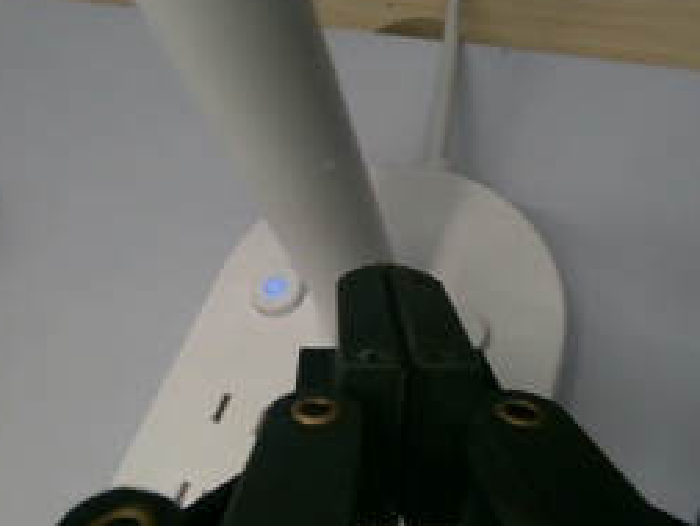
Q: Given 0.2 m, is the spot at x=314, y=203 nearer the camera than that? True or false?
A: true
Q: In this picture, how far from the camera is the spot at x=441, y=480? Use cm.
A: 7.7 cm
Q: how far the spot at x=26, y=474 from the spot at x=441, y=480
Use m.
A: 0.168 m
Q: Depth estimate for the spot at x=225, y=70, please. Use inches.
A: 3.1 in
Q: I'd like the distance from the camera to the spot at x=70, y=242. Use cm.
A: 23.5 cm
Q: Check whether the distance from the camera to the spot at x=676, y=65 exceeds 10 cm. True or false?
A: true
